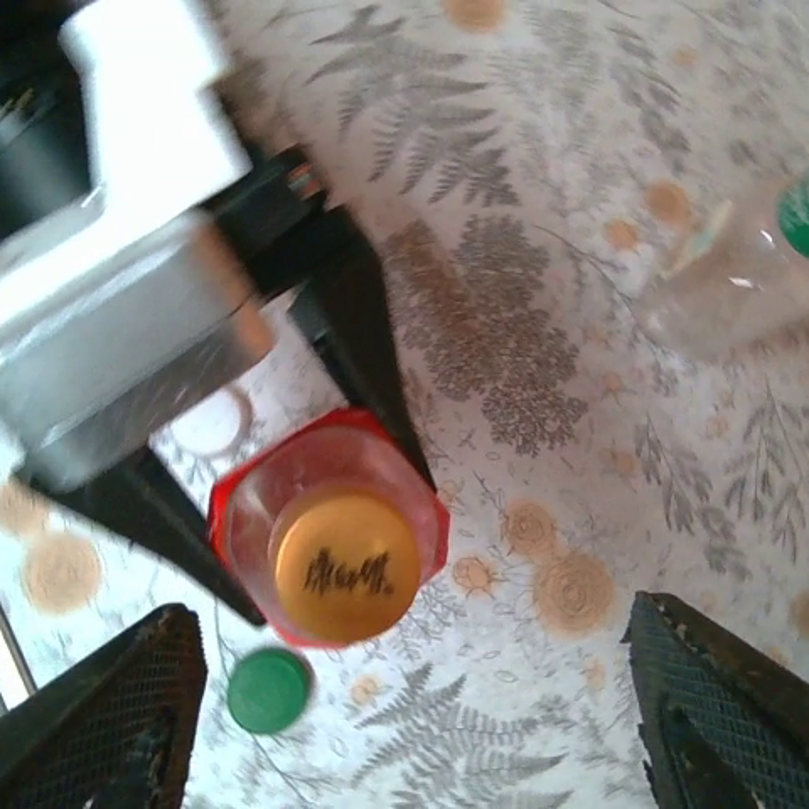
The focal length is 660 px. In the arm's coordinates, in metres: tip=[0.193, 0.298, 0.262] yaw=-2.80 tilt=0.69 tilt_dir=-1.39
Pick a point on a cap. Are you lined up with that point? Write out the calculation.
Cap: at (346, 572)
Where the gripper would land if it went straight down: (393, 611)
Error right in the picture: about -0.009 m
Error up in the picture: about 0.007 m
Picture right, in the arm's axes = (cos(yaw), sin(yaw)) = (cos(-2.80), sin(-2.80)) = (-0.942, -0.335)
Picture up, in the arm's axes = (-sin(yaw), cos(yaw)) = (0.335, -0.942)
Move = error right * picture right + error up * picture up = -0.009 * (-0.942, -0.335) + 0.007 * (0.335, -0.942) = (0.011, -0.004) m
New position = tip + move = (0.193, 0.298) + (0.011, -0.004) = (0.204, 0.294) m
Distance to move = sqrt(0.011^2 + (-0.004)^2) = 0.012 m
Lined up (within 0.02 m)? 0.012 < 0.02, so yes
